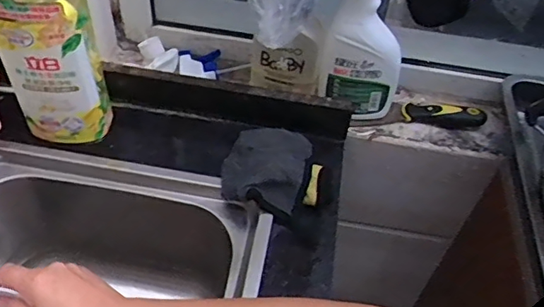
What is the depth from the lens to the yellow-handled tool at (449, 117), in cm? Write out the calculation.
Opposite edges: (401, 111), (487, 120)
Actual span across the view ≈ 11.8 cm
Span in the image = √((487 − 401)² + (120 − 111)²) = 86 px
Focal length ≈ 510 px
Distance from the camera = focal length × actual span ÷ span in the image = 510 × 11.8 ÷ 86 = 70.0 cm
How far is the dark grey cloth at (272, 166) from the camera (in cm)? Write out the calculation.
Opposite edges: (223, 160), (303, 183)
Actual span across the view ≈ 9.8 cm
Span in the image = √((303 − 223)² + (183 − 160)²) = 83 px
Distance from the camera = focal length × actual span ÷ span in the image = 510 × 9.8 ÷ 83 = 60.2 cm
